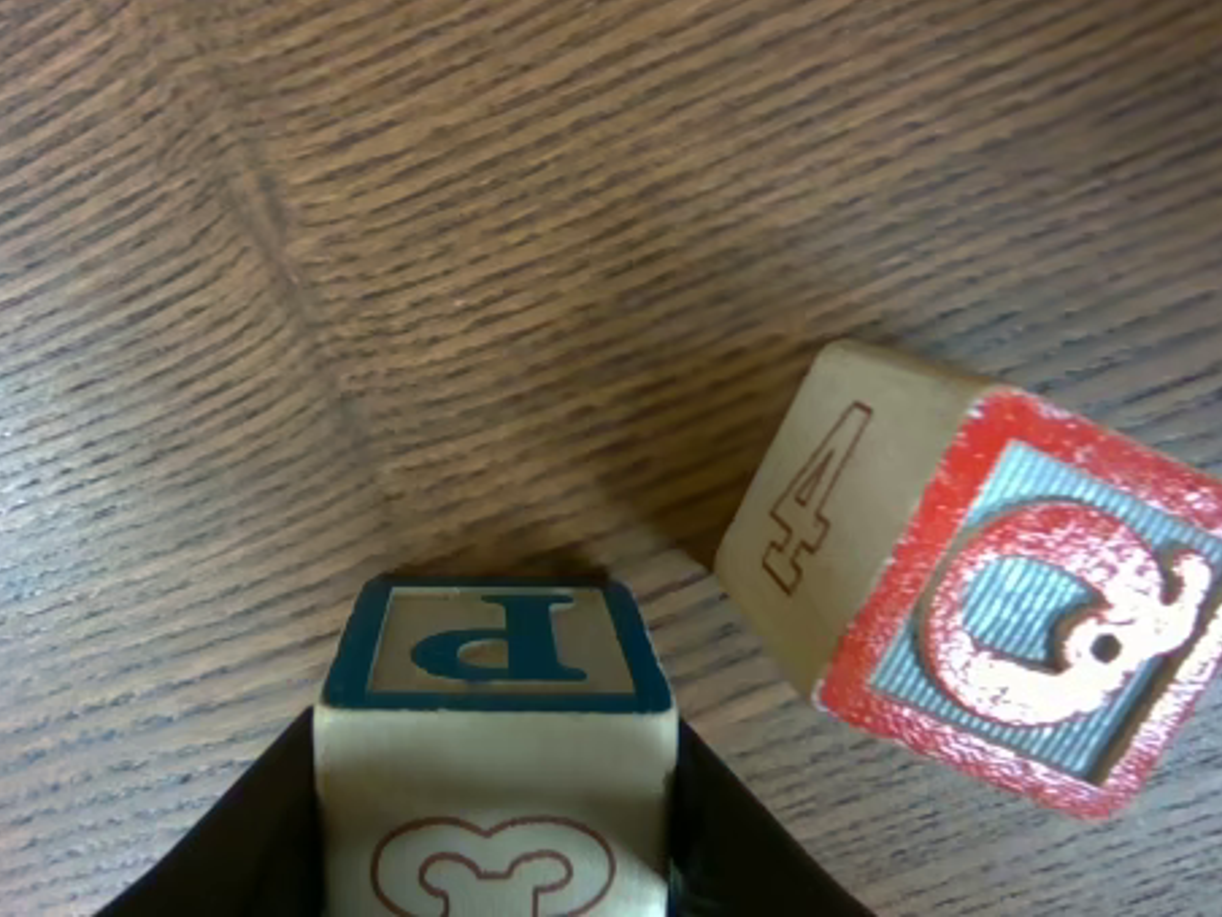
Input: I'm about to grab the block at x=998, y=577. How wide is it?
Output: Approx. 1 in
